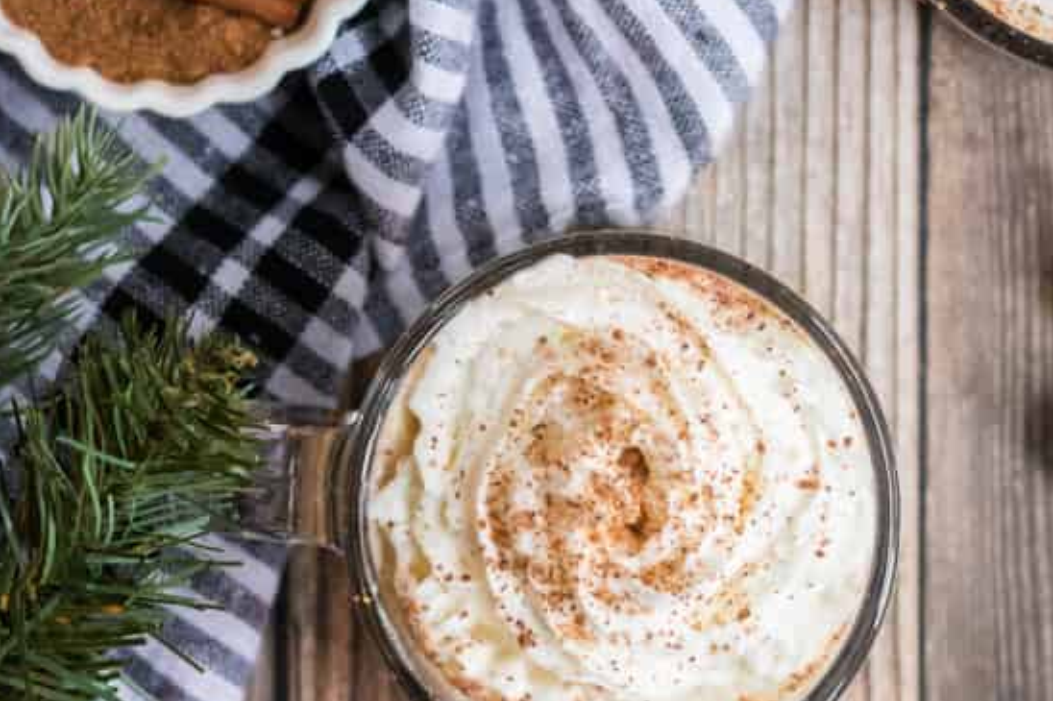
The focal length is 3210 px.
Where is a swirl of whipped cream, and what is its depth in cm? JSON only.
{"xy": [623, 509], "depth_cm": 50.8}
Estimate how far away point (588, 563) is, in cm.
50.6
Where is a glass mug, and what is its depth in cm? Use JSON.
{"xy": [341, 523], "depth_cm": 53.2}
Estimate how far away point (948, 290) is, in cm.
56.1
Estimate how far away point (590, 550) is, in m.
0.507
